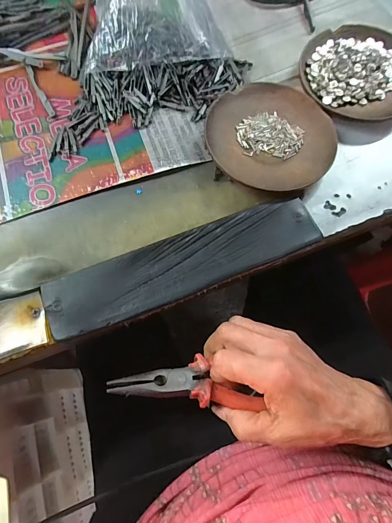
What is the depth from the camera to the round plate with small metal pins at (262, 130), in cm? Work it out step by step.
Edges: (204, 137), (337, 137)
True span parallel to the image plane ≈ 12.0 cm
Span in the image = 337 - 204 = 133 px
Focal length ≈ 320 px
Depth = focal length * true span / span in the image = 320 * 12.0 / 133 = 28.9 cm
